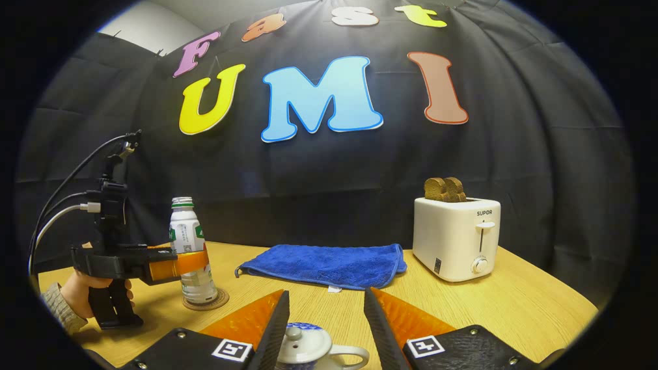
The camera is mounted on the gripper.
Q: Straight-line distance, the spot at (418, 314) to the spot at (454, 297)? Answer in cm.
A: About 24.5 cm.
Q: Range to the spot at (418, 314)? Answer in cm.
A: About 9.0 cm.
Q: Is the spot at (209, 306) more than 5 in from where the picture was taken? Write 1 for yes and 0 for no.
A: 1
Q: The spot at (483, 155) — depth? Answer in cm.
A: About 51.3 cm.
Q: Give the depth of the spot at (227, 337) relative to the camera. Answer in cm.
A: About 6.5 cm.
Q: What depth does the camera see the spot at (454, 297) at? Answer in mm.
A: About 242 mm.
